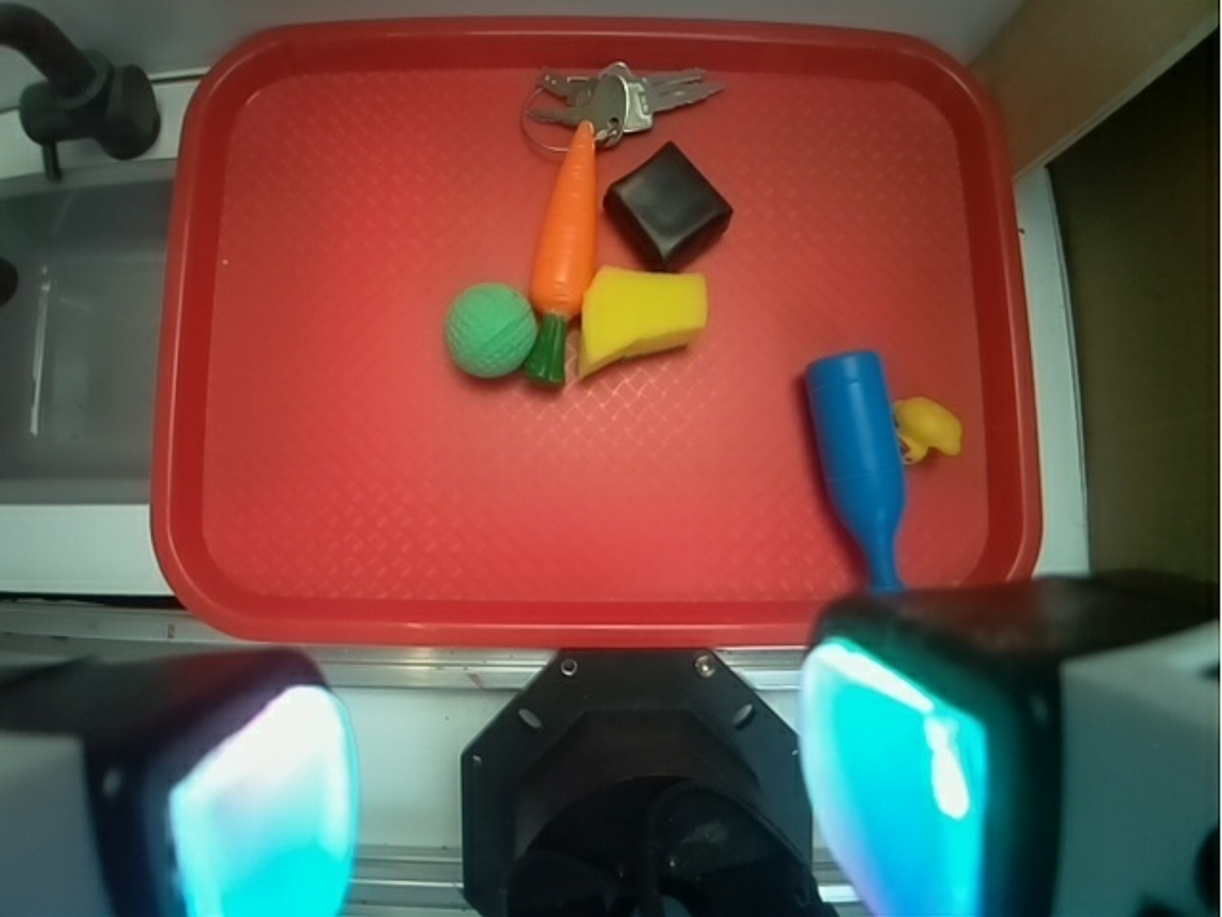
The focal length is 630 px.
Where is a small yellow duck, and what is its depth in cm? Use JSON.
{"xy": [927, 428], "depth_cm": 28.6}
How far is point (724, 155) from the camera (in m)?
0.310
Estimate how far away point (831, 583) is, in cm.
29.6
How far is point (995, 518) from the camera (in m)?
0.295
